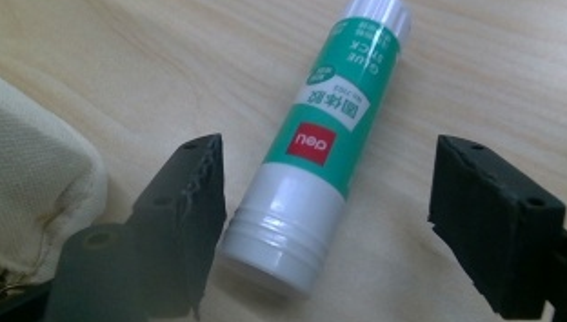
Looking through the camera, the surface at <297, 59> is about 0.15 m away.
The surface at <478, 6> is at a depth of 0.16 m.
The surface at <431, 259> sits 0.11 m from the camera.
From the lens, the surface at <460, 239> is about 0.08 m away.
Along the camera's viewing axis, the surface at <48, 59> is 0.15 m out.
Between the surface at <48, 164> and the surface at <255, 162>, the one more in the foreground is the surface at <48, 164>.
